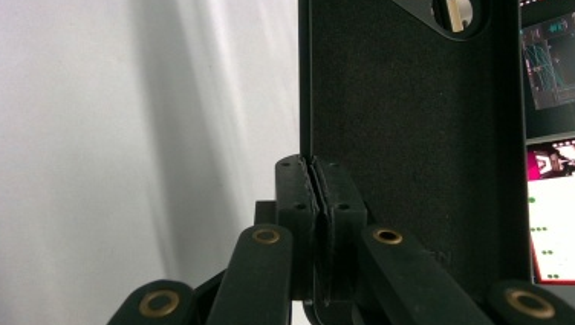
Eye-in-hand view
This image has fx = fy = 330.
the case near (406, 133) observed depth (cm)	16.2
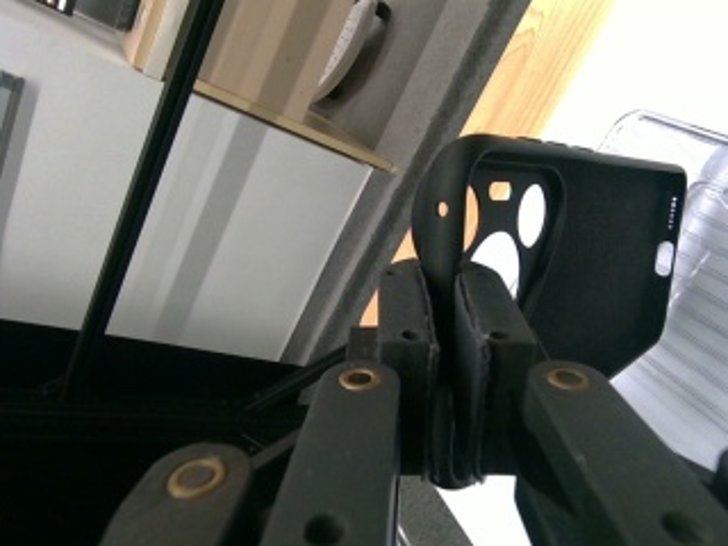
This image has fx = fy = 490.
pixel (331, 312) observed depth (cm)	161.4
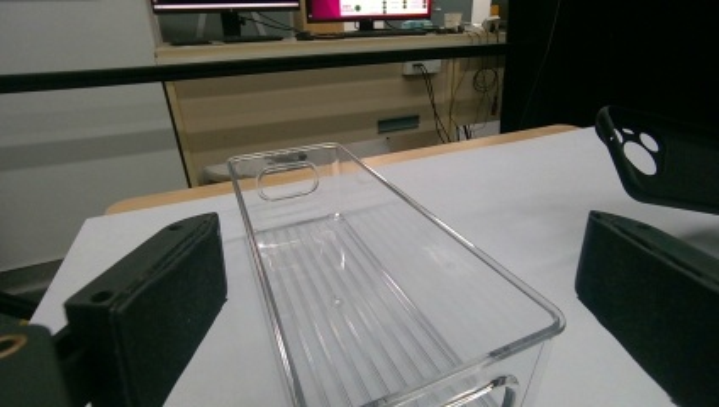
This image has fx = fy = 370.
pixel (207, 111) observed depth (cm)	132.8
